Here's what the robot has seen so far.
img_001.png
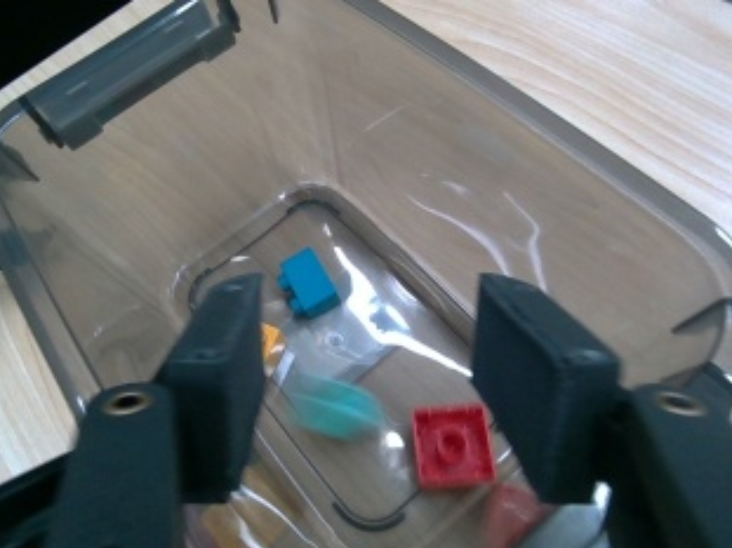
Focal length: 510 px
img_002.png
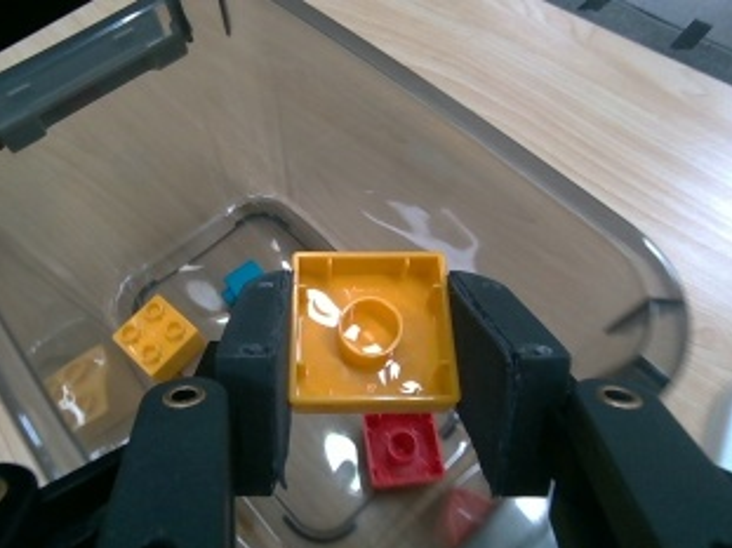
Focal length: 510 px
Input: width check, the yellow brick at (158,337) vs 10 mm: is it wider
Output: Yes.
